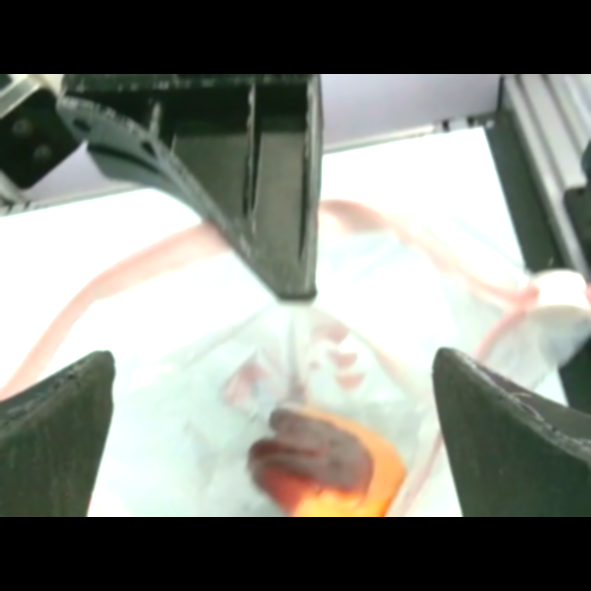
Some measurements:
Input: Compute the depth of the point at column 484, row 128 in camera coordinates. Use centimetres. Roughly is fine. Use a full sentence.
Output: In camera coordinates, the point at column 484, row 128 has a depth of 66 centimetres.
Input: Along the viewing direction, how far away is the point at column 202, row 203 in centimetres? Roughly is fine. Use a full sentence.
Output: The point at column 202, row 203 is at a depth of 19 centimetres.
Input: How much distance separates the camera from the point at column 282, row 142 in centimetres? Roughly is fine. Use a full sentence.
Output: From where the picture was taken, the point at column 282, row 142 is about 20 centimetres away.
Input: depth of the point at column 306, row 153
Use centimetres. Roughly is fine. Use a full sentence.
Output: Along the camera's viewing axis, the point at column 306, row 153 is 19 centimetres out.
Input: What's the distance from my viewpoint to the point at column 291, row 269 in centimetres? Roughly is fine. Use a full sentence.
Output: The point at column 291, row 269 lies at roughly 18 centimetres from the camera.
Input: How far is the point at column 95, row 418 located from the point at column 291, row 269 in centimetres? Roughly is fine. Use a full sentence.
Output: Between the point at column 95, row 418 and the point at column 291, row 269, the distance is 8 centimetres.
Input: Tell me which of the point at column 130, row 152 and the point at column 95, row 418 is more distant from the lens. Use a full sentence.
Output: Ranking the point at column 130, row 152 and the point at column 95, row 418 by depth, the farther comes out as the point at column 130, row 152.
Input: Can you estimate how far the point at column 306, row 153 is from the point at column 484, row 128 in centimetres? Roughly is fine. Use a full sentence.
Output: In the real scene, the point at column 484, row 128 and the point at column 306, row 153 are separated by 53 centimetres, point to point.
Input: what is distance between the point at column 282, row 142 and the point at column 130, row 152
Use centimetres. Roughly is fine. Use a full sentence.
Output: The direct distance between the point at column 282, row 142 and the point at column 130, row 152 works out to 6 centimetres.
